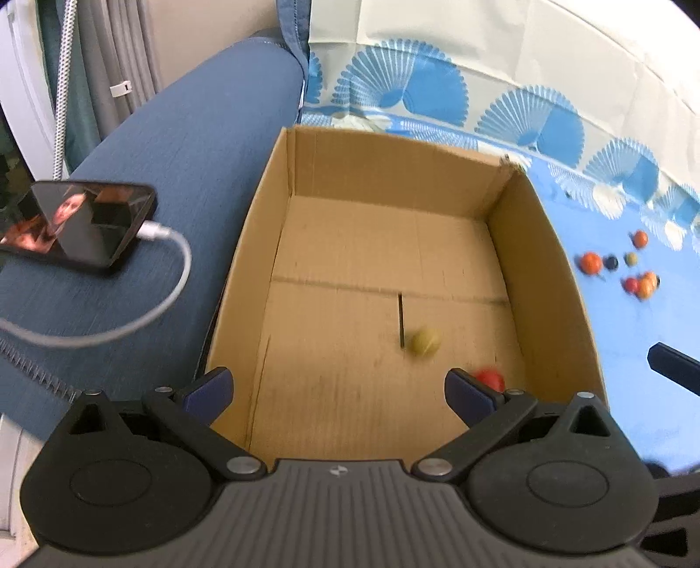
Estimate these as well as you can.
**In OpenGL-style texture coordinates with v = 0 at the bottom of the image, which has the smaller v, the phone at pixel (83, 225) or the yellow-green fruit at pixel (424, 344)? Format: JSON**
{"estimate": "the yellow-green fruit"}

**After turning the image a quarter turn clockwise, would the phone at pixel (83, 225) sit above or below the yellow-green fruit at pixel (424, 344)? Format: JSON**
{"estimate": "above"}

**By the rule that equal-sized things look smaller with distance, which of two equal-sized objects at these positions would seem largest, the phone at pixel (83, 225) or the yellow-green fruit at pixel (424, 344)? Format: JSON**
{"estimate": "the phone"}

**Trimming a strip off just one side edge, which side, right or left, would you crop to cut out the phone at pixel (83, 225) but keep the yellow-green fruit at pixel (424, 344)? Format: JSON**
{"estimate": "left"}

**Would it be accurate to say the yellow-green fruit at pixel (424, 344) is farther from the camera than the phone at pixel (83, 225)? Format: JSON**
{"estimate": "yes"}

